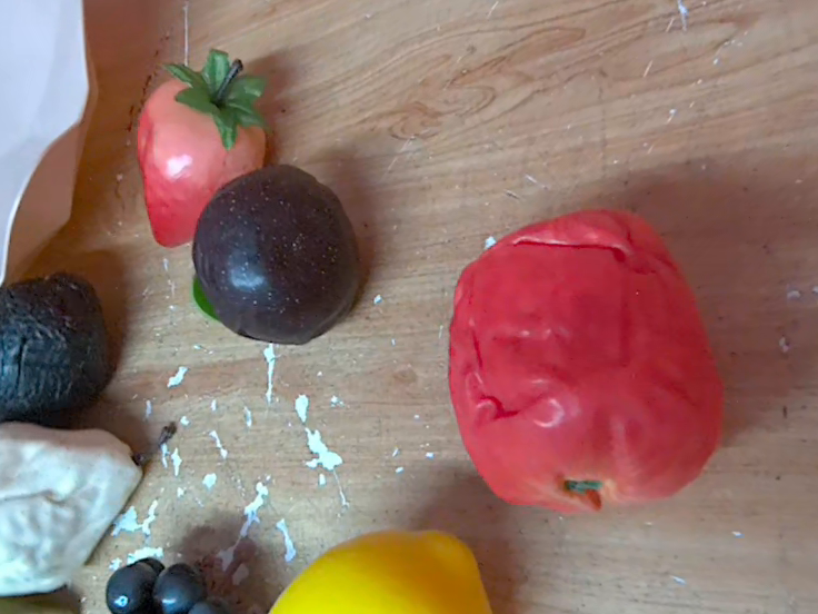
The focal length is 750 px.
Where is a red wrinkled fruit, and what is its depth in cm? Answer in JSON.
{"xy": [588, 394], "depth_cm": 16.8}
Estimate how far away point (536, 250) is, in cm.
19.2
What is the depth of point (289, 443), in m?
0.294
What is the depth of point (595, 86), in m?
0.267
